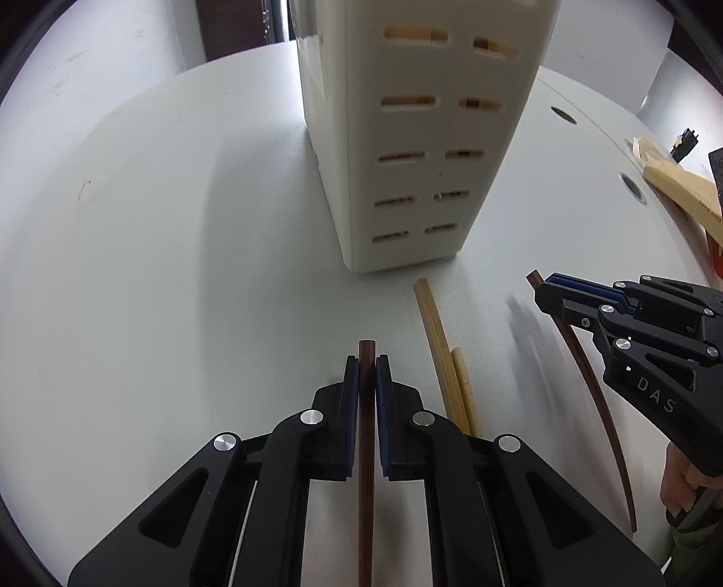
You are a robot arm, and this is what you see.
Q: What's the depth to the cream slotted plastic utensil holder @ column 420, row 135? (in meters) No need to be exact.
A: Its depth is about 0.09 m.
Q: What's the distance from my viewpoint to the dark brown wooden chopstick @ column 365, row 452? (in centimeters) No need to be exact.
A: The dark brown wooden chopstick @ column 365, row 452 sits about 12 cm away.
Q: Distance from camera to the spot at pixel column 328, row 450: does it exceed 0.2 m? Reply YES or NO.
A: NO.
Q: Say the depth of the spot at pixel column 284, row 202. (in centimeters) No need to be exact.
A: The spot at pixel column 284, row 202 sits about 20 cm away.
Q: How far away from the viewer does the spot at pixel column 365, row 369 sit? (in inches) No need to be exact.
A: Depth: 5 in.
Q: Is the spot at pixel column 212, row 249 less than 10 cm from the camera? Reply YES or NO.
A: NO.
